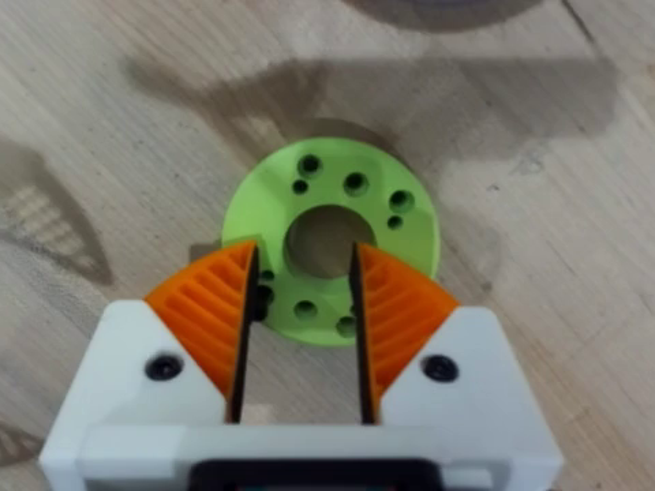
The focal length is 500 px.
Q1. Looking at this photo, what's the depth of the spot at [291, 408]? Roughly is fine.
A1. Its depth is about 25 centimeters.

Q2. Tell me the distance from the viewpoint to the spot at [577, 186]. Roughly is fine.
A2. 22 centimeters.

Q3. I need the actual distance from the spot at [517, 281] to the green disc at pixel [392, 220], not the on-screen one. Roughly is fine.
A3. Approximately 7 centimeters.

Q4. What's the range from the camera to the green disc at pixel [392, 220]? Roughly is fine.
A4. About 20 centimeters.

